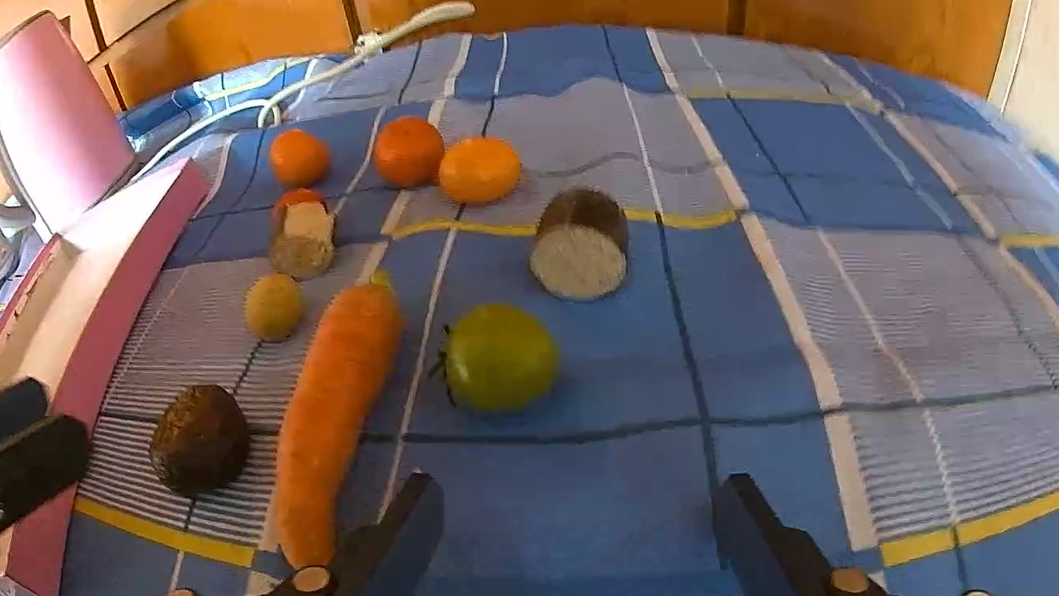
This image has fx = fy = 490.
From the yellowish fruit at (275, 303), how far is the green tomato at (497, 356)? 10.5cm.
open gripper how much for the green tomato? 3.4cm.
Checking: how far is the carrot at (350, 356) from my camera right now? 14.1cm.
